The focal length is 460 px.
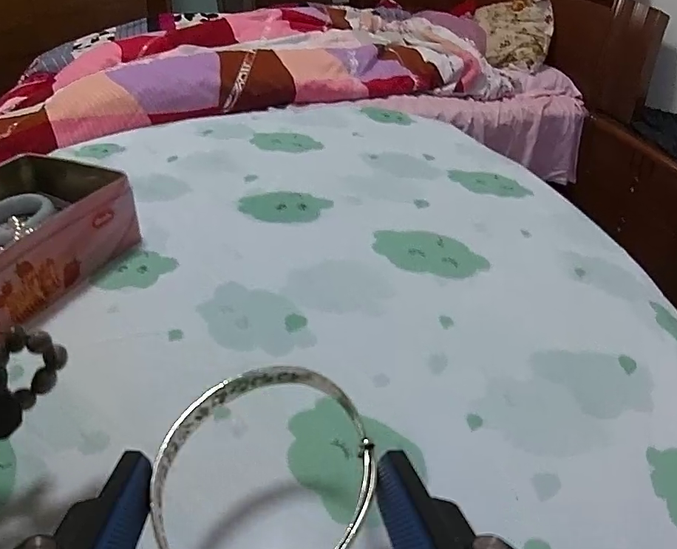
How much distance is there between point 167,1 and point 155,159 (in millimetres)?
2978

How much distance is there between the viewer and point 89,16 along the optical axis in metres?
2.493

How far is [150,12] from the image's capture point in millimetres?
2696

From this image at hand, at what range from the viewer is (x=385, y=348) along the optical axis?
0.209 meters

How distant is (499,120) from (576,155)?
0.407 meters

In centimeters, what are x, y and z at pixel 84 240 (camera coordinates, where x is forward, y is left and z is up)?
(23.9, 14.9, 2.5)

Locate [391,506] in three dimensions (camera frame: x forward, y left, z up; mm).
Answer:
(100, -15, -56)

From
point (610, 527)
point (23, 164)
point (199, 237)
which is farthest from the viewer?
point (23, 164)

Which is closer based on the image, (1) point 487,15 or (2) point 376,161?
(2) point 376,161

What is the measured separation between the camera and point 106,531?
2.75 inches

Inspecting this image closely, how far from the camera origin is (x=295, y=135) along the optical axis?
0.422 m

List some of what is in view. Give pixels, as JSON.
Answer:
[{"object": "thin silver bangle", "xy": [199, 409]}]

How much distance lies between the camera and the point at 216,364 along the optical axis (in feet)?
0.645

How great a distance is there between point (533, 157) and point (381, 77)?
554 mm

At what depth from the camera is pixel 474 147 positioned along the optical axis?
425 millimetres

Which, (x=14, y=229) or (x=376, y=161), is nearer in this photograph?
(x=14, y=229)

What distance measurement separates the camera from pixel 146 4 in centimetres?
267.9

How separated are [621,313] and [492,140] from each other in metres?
1.125
